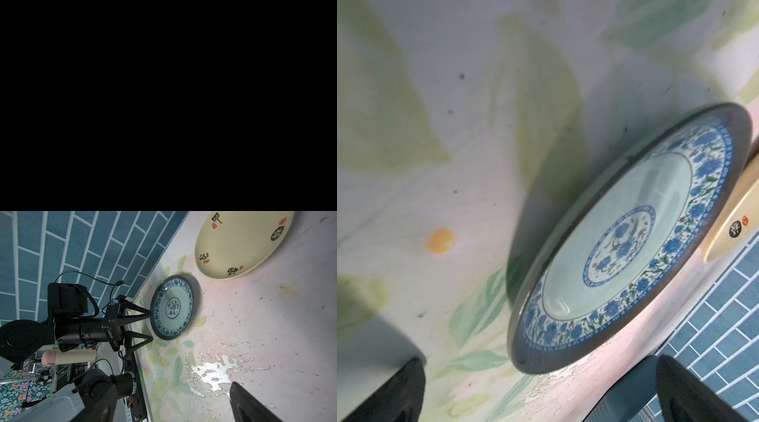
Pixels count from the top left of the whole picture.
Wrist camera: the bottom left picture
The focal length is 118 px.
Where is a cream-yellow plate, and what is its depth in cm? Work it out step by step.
Location: (240, 243)
Edges: (195, 245), (278, 245)
Size in pixels = 278 − 195 = 83 px
Real size ≈ 14.3 cm
Depth = focal length × real size ÷ size in pixels = 118 × 14.3 ÷ 83 = 20.3 cm
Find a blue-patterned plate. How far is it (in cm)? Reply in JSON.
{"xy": [173, 308], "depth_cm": 29.9}
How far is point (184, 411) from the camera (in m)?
0.25
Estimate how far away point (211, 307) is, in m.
0.23
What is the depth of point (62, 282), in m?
0.37
